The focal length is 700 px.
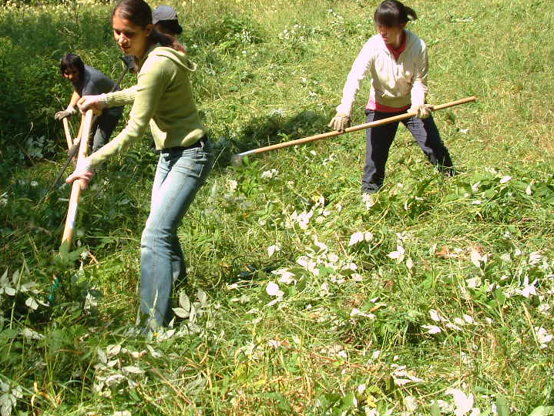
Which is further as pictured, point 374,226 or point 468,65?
point 468,65

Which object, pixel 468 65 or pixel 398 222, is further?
pixel 468 65

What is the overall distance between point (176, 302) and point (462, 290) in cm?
145

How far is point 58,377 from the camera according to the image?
3142 millimetres

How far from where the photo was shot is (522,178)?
4.71 metres

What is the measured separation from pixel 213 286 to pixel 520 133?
3.58 metres

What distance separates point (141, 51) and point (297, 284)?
4.94 feet

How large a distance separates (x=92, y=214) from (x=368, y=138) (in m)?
2.05

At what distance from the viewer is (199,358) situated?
10.9 ft

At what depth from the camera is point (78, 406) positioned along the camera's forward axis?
9.69ft

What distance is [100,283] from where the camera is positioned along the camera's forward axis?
416cm

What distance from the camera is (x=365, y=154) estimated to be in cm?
558

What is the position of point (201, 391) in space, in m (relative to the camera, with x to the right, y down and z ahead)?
(-0.33, 0.79, 3.04)

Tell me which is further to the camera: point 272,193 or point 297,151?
point 297,151

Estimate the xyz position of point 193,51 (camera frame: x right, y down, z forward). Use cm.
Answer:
(-120, -223, 981)

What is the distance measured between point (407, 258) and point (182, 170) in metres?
1.35

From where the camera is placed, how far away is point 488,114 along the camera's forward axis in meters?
6.94

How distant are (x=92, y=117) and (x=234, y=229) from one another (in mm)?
1288

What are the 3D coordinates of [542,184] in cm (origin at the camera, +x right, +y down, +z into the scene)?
(165, -15, 453)

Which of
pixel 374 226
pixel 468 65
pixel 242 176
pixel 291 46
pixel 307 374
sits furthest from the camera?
pixel 291 46

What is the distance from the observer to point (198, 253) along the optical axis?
4450 mm

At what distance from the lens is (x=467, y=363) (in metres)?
3.20

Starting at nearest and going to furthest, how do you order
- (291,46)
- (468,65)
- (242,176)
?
(242,176) < (468,65) < (291,46)
